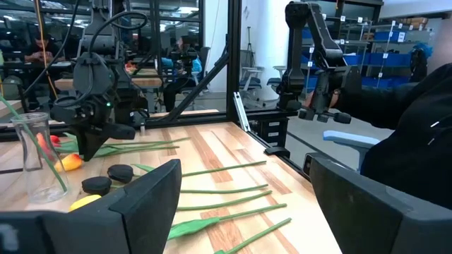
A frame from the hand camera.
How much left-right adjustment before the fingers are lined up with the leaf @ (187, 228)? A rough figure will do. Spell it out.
Seven centimetres left
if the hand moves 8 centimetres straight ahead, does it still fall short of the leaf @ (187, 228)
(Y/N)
Y
